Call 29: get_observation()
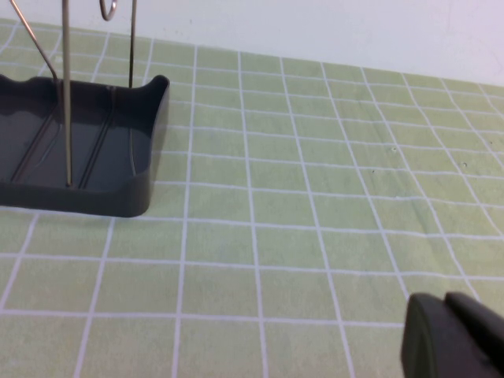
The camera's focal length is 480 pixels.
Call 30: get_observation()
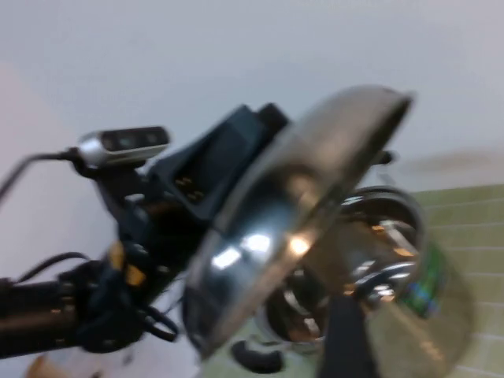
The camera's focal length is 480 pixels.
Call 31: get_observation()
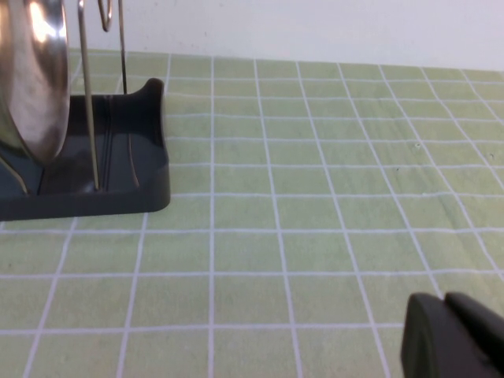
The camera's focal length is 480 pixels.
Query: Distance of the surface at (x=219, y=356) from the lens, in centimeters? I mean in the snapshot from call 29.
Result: 27.9 centimeters
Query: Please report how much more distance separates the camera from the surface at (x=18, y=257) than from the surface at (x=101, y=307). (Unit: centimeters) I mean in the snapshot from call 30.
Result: 56.0 centimeters
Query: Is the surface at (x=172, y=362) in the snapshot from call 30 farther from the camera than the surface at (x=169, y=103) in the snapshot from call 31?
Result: yep
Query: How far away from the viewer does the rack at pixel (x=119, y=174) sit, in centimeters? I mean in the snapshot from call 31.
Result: 39.3 centimeters
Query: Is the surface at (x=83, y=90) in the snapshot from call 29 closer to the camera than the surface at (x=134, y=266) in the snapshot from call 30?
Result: nope
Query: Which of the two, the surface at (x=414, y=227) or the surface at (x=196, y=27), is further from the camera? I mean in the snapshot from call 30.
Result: the surface at (x=196, y=27)
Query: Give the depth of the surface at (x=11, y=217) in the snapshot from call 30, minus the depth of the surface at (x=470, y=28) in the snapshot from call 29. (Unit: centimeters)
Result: 33.1 centimeters
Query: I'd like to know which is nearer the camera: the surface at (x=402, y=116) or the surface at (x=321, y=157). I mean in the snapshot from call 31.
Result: the surface at (x=321, y=157)
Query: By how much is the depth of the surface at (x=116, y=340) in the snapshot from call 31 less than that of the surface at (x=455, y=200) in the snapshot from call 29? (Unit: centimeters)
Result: 14.6 centimeters
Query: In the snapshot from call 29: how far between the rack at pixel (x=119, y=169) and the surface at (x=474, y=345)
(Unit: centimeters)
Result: 32.7 centimeters
